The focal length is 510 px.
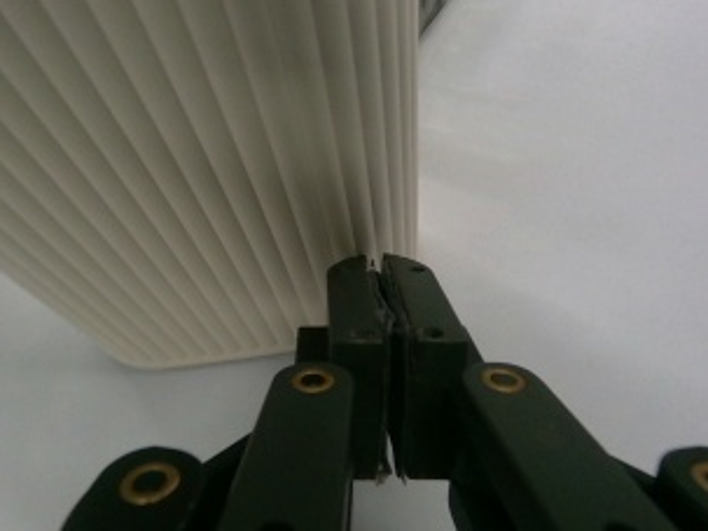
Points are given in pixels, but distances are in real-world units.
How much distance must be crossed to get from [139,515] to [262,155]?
4.9cm

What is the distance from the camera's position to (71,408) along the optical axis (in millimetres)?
137

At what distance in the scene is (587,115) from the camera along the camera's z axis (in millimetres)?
172

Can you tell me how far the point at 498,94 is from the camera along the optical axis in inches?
7.13

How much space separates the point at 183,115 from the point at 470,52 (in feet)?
0.510

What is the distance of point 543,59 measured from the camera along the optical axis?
188 millimetres

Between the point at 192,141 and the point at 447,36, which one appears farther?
the point at 447,36

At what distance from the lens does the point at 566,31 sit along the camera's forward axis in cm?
19.4

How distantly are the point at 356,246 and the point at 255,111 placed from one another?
3.3 centimetres

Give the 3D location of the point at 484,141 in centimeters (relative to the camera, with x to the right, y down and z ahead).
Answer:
(4.3, -4.1, 17.1)

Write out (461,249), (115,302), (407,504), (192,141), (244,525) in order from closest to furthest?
(244,525) → (192,141) → (115,302) → (407,504) → (461,249)

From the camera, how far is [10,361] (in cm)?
14.7

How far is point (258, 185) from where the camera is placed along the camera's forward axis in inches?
3.12

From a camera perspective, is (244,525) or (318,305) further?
(318,305)

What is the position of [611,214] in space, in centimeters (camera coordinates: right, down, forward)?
(7.5, -1.5, 15.1)

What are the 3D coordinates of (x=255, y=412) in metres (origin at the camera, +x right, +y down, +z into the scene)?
(-0.026, 0.038, 0.131)

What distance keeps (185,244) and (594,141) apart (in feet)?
0.450

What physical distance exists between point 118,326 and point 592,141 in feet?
0.490

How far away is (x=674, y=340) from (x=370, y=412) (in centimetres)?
9.4

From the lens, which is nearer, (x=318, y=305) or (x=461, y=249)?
(x=318, y=305)

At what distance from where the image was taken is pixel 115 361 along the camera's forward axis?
14.3 centimetres

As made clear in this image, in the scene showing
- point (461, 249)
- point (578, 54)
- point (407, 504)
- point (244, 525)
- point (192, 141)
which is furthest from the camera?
point (578, 54)

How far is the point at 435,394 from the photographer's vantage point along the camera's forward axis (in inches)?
2.98
